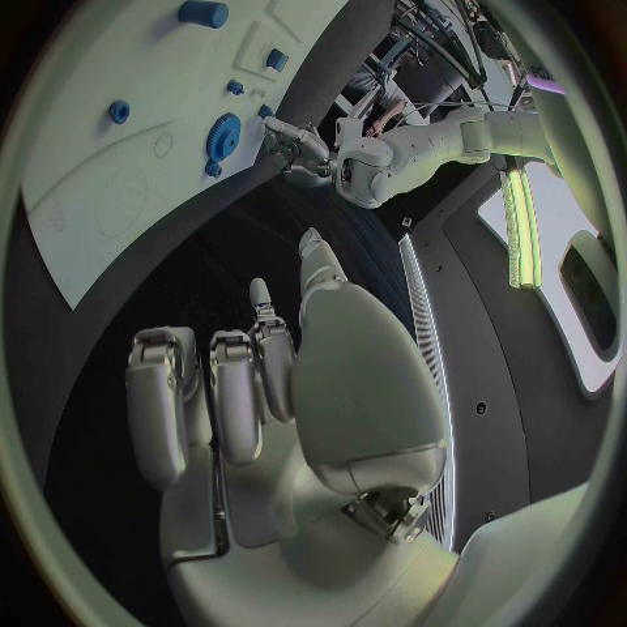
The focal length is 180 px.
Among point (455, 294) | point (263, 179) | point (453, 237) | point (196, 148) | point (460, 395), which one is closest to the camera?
point (196, 148)

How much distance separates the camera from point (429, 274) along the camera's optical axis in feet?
5.591

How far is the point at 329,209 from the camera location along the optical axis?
1.402 metres

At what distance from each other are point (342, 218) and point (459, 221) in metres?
1.604

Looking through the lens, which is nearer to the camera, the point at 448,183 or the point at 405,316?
the point at 405,316

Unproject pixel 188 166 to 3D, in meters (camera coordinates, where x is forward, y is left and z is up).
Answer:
(0.162, 0.151, 0.150)

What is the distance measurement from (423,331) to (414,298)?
16.84 inches

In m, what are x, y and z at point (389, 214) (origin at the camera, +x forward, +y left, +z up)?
(2.503, -1.326, 1.283)

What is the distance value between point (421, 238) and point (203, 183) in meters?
2.751

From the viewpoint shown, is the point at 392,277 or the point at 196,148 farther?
the point at 392,277

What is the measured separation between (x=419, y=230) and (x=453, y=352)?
184.2cm

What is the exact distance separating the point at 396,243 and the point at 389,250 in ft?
2.173

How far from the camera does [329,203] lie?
1.460m

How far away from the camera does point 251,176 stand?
0.378 meters

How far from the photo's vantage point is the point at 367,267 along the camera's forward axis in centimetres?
138.4

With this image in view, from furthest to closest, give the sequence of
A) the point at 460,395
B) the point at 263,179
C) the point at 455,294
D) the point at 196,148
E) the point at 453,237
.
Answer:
the point at 453,237 → the point at 455,294 → the point at 460,395 → the point at 263,179 → the point at 196,148

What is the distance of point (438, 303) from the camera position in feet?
4.653

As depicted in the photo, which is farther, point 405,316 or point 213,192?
point 405,316

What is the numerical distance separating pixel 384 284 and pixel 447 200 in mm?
1935

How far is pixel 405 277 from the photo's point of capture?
2.051m

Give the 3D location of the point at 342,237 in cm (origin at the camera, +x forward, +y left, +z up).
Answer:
(132.1, -27.4, 48.4)

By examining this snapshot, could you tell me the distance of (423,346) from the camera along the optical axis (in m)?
1.330

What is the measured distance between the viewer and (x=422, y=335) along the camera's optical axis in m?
1.408
